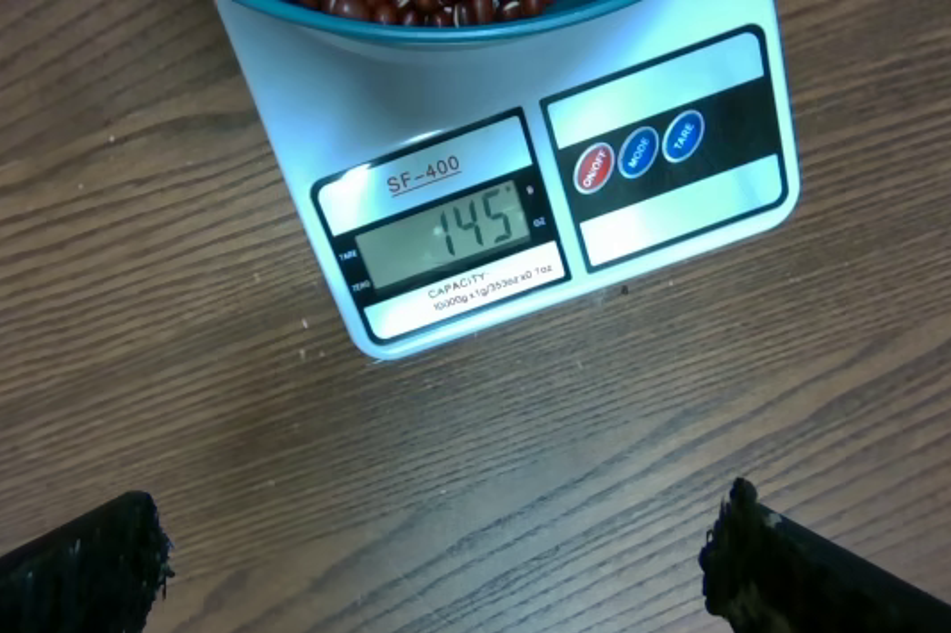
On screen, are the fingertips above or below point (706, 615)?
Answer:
In the photo, the fingertips are above point (706, 615).
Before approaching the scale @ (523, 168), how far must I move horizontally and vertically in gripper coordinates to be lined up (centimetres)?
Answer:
Move the gripper 2.3 centimetres right and 3.6 centimetres up.
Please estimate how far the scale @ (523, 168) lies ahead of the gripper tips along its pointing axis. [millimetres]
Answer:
109 millimetres in the pointing direction.
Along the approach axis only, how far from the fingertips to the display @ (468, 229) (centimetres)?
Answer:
10.5 centimetres more.
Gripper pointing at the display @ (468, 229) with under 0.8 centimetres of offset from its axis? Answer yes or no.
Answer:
No.
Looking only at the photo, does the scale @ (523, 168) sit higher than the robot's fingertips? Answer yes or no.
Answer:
Yes.
